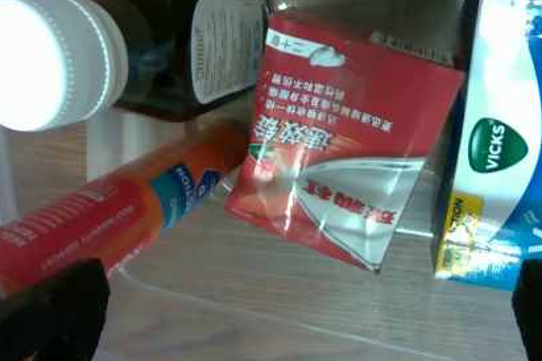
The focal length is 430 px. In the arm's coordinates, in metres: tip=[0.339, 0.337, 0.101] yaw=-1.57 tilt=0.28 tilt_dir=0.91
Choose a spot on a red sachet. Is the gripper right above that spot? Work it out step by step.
Red sachet: pixel (340, 154)
Spot straight below the gripper: (345, 175)
Offset right in the image ~ -0.002 m
Offset up in the image ~ 0.008 m
Image right, in the arm's axes = (cos(yaw), sin(yaw)) = (cos(-1.57), sin(-1.57)) = (0.001, -1.000)
Image up, in the arm's axes = (-sin(yaw), cos(yaw)) = (1.000, 0.001)
Move = offset right * image right + offset up * image up = -0.002 * (0.001, -1.000) + 0.008 * (1.000, 0.001) = (0.008, 0.002) m
Target = tip + move = (0.339, 0.337) + (0.008, 0.002) = (0.347, 0.339) m
Length of the move = sqrt(0.008**2 + 0.002**2) = 0.008 m
Lined up (within 0.02 m)? 0.008 < 0.02, so yes
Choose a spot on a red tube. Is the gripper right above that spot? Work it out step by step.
Red tube: pixel (85, 225)
Spot straight below the gripper: (345, 175)
Offset right in the image ~ -0.063 m
Offset up in the image ~ 0.002 m
Image right, in the arm's axes = (cos(yaw), sin(yaw)) = (cos(-1.57), sin(-1.57)) = (0.001, -1.000)
Image up, in the arm's axes = (-sin(yaw), cos(yaw)) = (1.000, 0.001)
Move = offset right * image right + offset up * image up = -0.063 * (0.001, -1.000) + 0.002 * (1.000, 0.001) = (0.002, 0.063) m
Target = tip + move = (0.339, 0.337) + (0.002, 0.063) = (0.341, 0.400) m
Length of the move = sqrt(0.002**2 + 0.063**2) = 0.063 m
Lined up (within 0.02 m)? 0.063 >= 0.02, so no
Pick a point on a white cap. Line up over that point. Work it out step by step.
White cap: pixel (32, 62)
Spot straight below the gripper: (345, 175)
Offset right in the image ~ -0.055 m
Offset up in the image ~ 0.048 m
Image right, in the arm's axes = (cos(yaw), sin(yaw)) = (cos(-1.57), sin(-1.57)) = (0.001, -1.000)
Image up, in the arm's axes = (-sin(yaw), cos(yaw)) = (1.000, 0.001)
Move = offset right * image right + offset up * image up = -0.055 * (0.001, -1.000) + 0.048 * (1.000, 0.001) = (0.048, 0.055) m
Target = tip + move = (0.339, 0.337) + (0.048, 0.055) = (0.387, 0.392) m
Length of the move = sqrt(0.048**2 + 0.055**2) = 0.073 m
Lined up already (within 0.02 m)? 0.073 >= 0.02, so no
